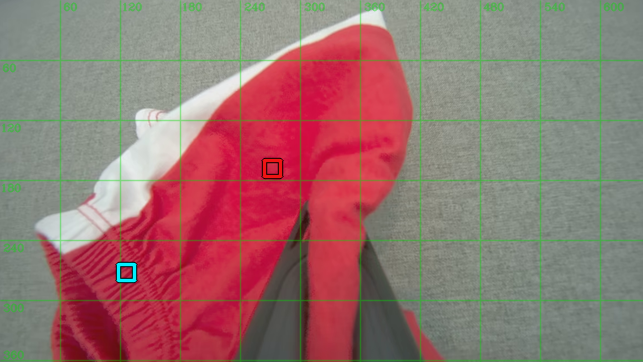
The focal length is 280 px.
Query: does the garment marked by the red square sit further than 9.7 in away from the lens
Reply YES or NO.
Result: NO
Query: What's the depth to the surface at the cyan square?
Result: The depth is 4.1 in.
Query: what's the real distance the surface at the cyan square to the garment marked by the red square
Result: Approximately 2.8 in.
